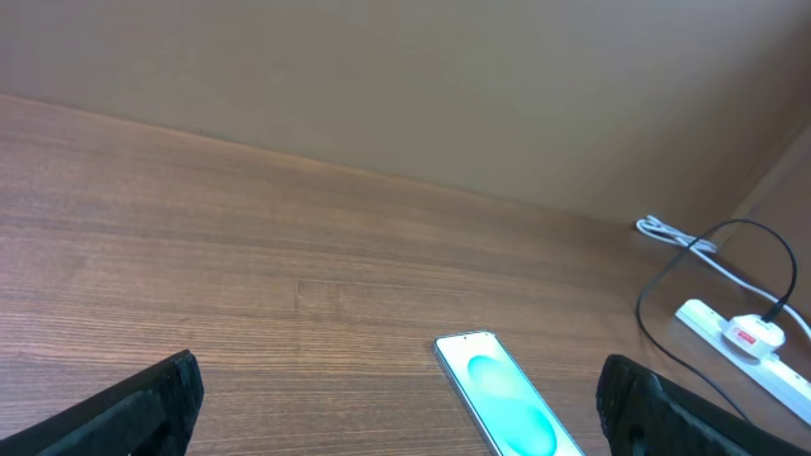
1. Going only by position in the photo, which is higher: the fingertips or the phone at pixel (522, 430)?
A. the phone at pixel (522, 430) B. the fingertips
B.
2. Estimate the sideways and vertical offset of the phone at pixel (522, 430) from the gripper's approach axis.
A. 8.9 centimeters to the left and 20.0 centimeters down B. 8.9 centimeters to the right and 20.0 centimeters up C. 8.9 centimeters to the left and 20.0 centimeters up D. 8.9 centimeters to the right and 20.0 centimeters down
D.
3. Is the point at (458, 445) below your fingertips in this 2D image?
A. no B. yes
B.
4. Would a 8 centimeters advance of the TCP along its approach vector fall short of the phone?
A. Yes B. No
A.
